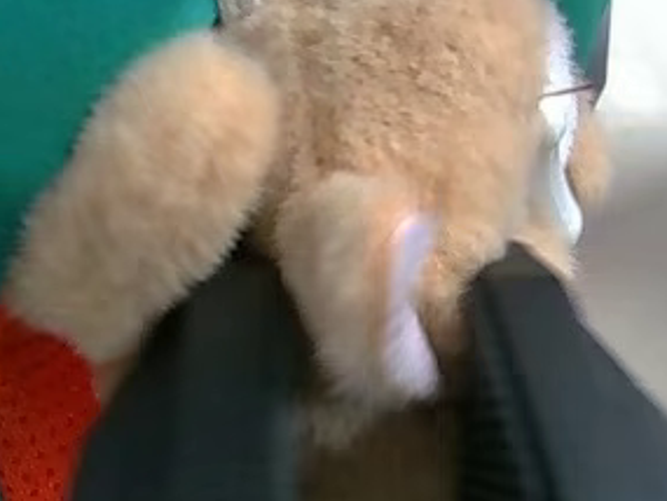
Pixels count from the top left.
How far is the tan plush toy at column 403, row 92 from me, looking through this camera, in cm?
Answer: Around 8.3cm
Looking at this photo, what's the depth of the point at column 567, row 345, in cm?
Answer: Around 7.3cm
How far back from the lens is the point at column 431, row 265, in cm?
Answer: Around 7.7cm
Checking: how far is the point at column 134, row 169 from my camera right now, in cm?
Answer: Around 7.4cm
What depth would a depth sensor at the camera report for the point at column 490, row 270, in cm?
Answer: Around 7.9cm
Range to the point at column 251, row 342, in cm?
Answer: Around 6.9cm
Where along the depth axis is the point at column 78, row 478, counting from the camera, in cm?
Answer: Around 6.4cm
